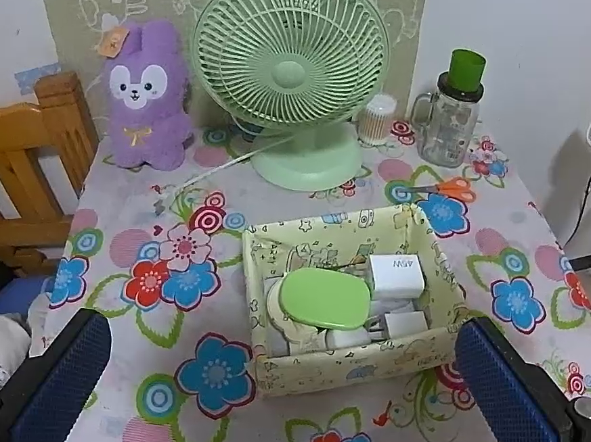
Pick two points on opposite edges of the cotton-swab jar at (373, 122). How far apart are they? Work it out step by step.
Physical size ≈ 9.1 cm
Edge pixels: (364, 144), (386, 94)
Size in the image = √((386 - 364)² + (144 - 94)²) = 55 px
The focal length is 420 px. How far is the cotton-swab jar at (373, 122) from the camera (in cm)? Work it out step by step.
Distance = focal length × physical size / size in the image = 420 × 9.1 / 55 = 69.5 cm
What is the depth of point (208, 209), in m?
0.577
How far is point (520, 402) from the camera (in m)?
0.070
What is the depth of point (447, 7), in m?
0.597
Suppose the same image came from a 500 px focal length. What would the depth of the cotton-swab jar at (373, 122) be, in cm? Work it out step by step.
Distance = focal length × physical size / size in the image = 500 × 9.1 / 55 = 82.7 cm
